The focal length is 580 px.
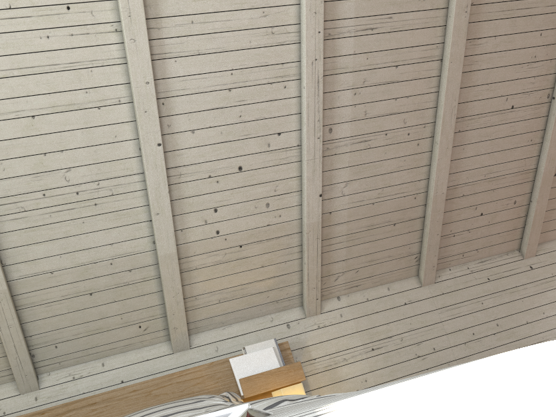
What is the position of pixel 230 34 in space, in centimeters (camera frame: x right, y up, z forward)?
(-16, 57, 199)

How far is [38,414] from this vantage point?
6.71ft

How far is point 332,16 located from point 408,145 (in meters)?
0.63

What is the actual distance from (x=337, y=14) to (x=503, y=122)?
0.95m

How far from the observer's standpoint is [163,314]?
2.31 meters

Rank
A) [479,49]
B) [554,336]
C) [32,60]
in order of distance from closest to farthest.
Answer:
1. [32,60]
2. [479,49]
3. [554,336]

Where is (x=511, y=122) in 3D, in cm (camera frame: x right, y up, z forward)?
(101, 37, 262)

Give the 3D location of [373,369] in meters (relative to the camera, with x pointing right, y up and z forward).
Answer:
(0.42, -0.71, 2.53)

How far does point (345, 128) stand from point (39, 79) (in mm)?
1103

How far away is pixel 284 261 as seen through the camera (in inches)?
95.9

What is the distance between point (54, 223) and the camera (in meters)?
2.00

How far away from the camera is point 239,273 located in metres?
2.37

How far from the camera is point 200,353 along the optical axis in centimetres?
238

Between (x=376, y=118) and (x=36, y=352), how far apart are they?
1.58 meters

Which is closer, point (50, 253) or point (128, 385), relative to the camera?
point (50, 253)

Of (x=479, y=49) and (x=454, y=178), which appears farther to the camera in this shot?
(x=454, y=178)

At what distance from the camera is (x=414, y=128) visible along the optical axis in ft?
7.97

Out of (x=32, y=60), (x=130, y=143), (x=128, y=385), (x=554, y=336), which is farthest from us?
(x=554, y=336)

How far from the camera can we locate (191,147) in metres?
2.09

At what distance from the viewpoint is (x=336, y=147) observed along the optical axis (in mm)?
2322

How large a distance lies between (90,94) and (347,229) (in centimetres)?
117

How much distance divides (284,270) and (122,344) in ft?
2.39
